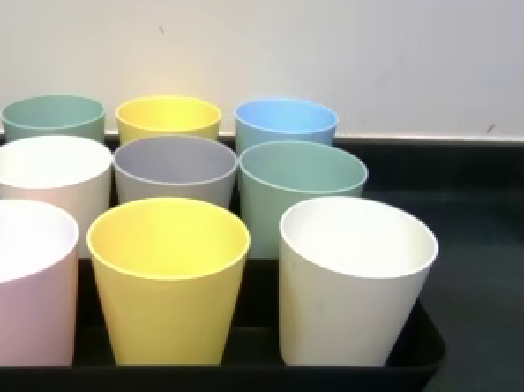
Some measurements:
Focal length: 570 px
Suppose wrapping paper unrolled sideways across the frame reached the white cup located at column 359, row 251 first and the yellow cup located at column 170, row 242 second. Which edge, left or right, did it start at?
right
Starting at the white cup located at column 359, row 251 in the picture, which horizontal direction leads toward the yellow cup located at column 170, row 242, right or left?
left
